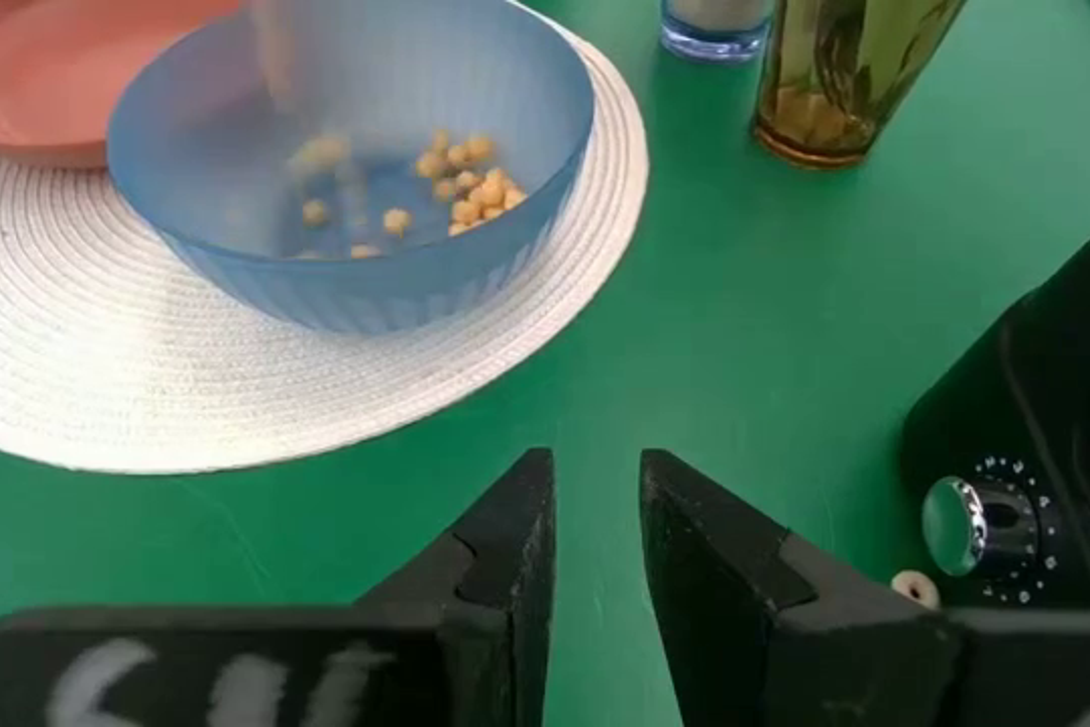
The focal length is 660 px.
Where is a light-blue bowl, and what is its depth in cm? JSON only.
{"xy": [418, 67], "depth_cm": 30.1}
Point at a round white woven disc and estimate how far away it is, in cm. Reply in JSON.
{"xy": [69, 350], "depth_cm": 25.5}
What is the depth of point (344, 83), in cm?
30.2
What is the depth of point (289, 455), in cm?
22.9
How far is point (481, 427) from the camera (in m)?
0.238
